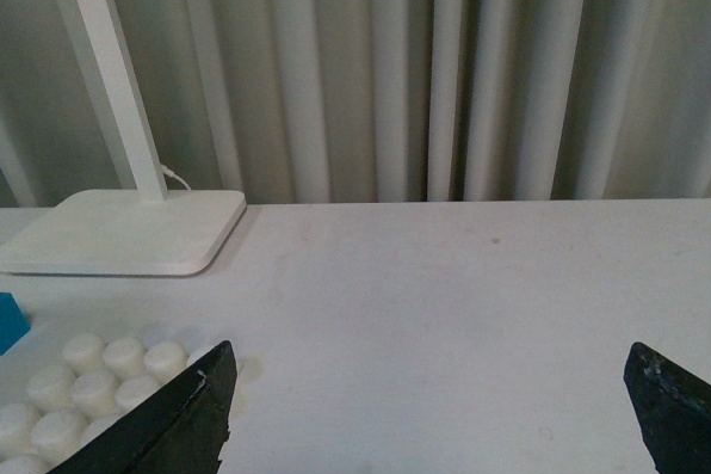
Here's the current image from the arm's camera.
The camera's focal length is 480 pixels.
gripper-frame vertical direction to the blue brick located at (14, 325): down
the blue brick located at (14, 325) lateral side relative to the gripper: left
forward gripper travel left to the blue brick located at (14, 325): 8.2 in
